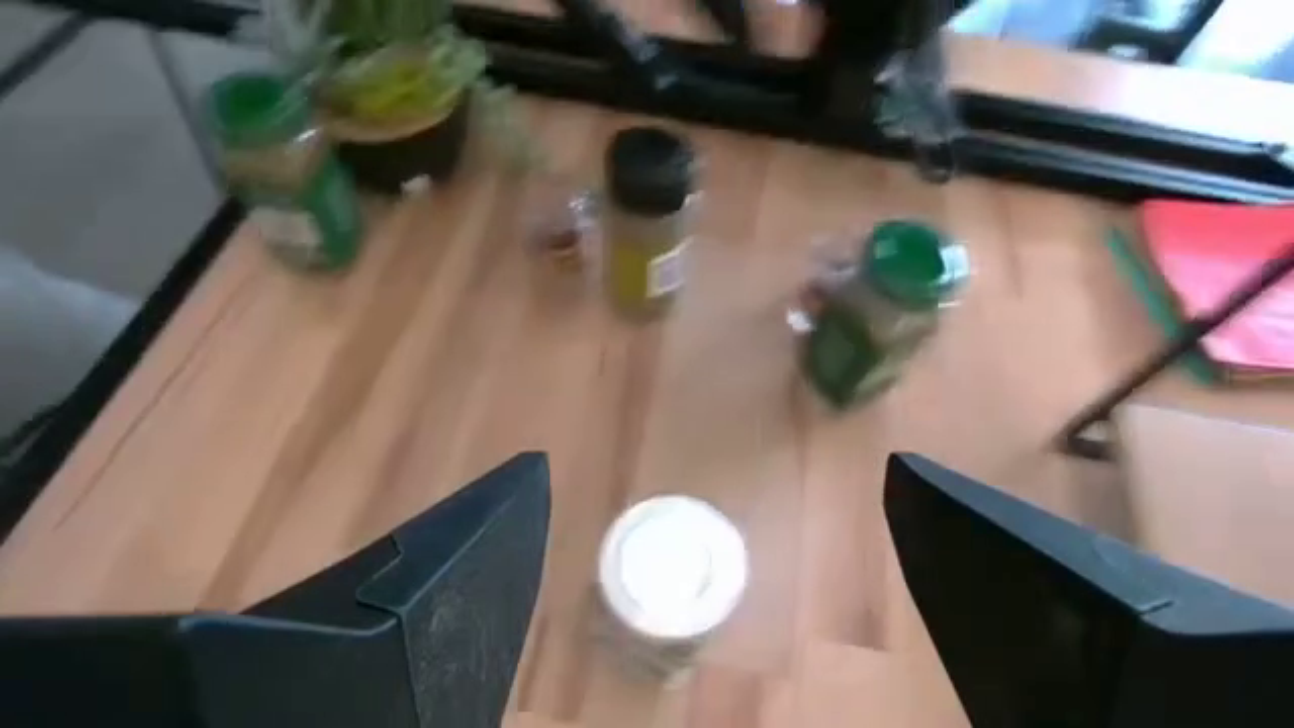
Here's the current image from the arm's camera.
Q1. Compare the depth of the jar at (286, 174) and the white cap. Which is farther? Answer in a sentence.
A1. Out of the jar at (286, 174) and the white cap, the one further from the camera is the jar.

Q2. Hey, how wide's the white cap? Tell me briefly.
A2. For the white cap, the width is 1.8 inches.

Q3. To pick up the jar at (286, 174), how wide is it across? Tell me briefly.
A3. The jar at (286, 174) is roughly 2.1 inches across.

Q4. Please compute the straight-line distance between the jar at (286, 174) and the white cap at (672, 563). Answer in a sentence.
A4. Measured point to point, the jar at (286, 174) and the white cap at (672, 563) are 10.6 inches apart.

